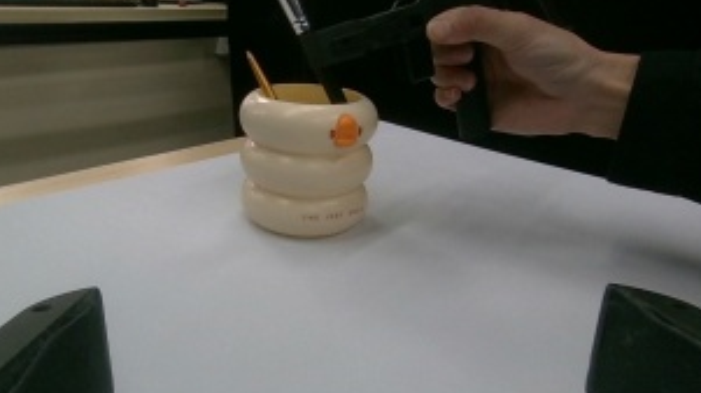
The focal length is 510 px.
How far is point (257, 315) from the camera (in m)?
0.294
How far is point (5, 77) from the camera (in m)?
1.335
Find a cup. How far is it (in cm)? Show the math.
Location: (306, 156)
Edges: (241, 160), (371, 160)
Size in the image = 371 - 241 = 130 px
True size ≈ 9.6 cm
Distance from the camera = focal length · true size / size in the image = 510 · 9.6 / 130 = 37.7 cm
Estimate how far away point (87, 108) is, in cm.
152.8
